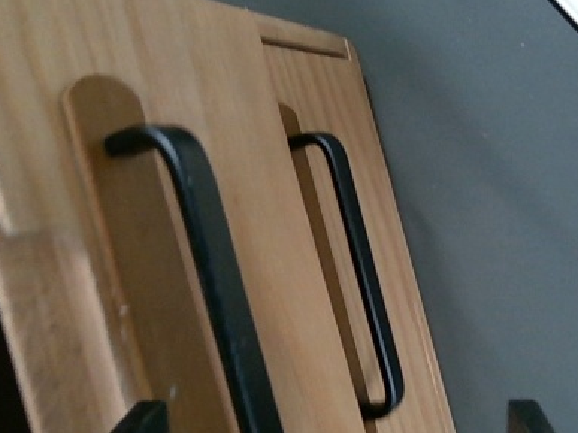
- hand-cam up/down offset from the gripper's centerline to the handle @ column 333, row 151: up: 0.07 meters
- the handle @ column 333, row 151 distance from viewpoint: 0.32 meters
